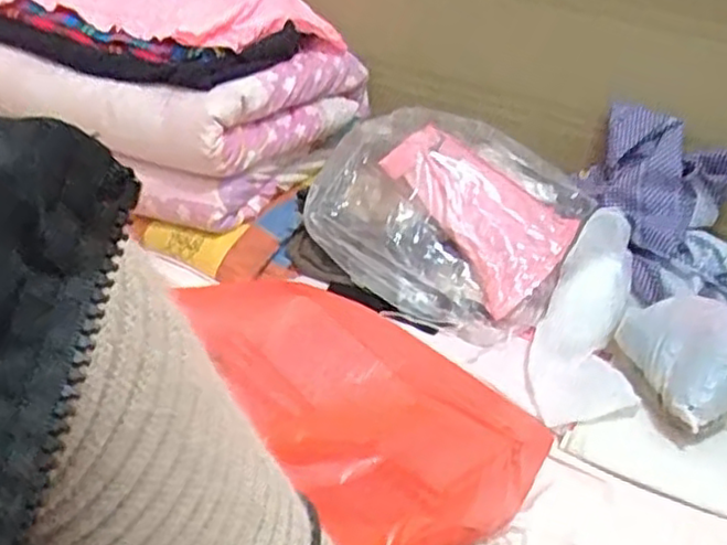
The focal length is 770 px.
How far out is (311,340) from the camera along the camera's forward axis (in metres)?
0.835

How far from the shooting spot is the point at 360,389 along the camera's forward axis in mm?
786

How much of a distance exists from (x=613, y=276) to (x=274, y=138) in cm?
56.4

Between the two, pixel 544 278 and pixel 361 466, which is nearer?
pixel 361 466

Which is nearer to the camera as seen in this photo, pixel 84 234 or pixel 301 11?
pixel 84 234

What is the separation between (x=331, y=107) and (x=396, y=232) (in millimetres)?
313

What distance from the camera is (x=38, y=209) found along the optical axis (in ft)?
0.480

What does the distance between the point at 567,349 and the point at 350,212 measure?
0.395 metres

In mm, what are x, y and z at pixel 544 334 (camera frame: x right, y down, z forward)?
(256, 88, 1081)

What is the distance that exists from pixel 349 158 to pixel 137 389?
1.063 metres

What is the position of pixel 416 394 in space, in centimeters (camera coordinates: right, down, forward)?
(5.5, 12.7, 79.6)

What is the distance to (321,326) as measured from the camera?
865mm

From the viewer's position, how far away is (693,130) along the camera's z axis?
4.088ft

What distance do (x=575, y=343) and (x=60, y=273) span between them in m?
0.966

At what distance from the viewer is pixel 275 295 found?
91.1 centimetres

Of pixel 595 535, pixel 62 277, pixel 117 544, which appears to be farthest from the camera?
pixel 595 535

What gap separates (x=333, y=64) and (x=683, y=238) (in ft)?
2.115

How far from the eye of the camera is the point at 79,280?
15.6cm

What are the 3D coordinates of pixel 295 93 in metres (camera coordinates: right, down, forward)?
(-0.110, -0.291, 1.273)

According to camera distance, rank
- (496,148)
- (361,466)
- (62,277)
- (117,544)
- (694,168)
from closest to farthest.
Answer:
(62,277)
(117,544)
(361,466)
(694,168)
(496,148)

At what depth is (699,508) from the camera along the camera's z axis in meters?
0.821

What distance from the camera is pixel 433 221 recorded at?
1.163 m

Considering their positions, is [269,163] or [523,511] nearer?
[523,511]
